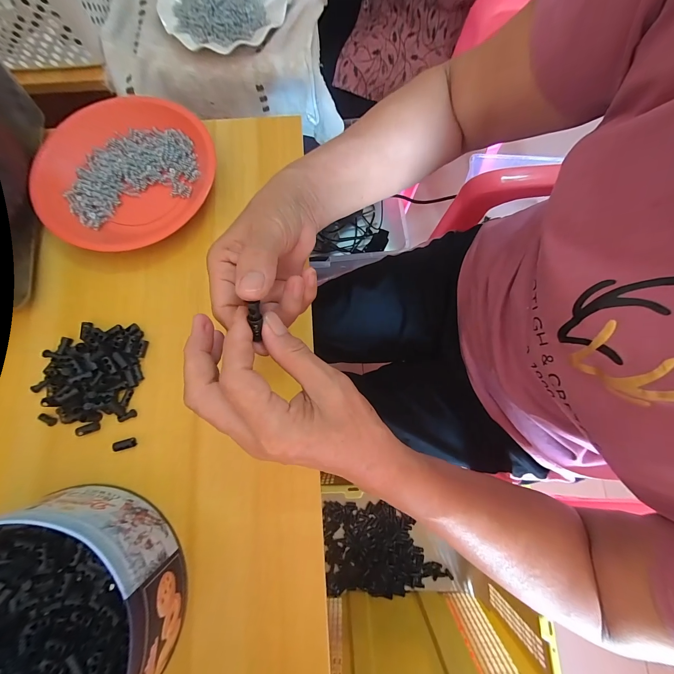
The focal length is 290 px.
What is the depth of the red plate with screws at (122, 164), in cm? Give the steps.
Endpoints: (29, 175), (215, 175)
True size ~ 21.5 cm
Size in pixels = 215 - 29 = 186 px
Depth = focal length * true size / size in pixels = 290 * 21.5 / 186 = 33.5 cm
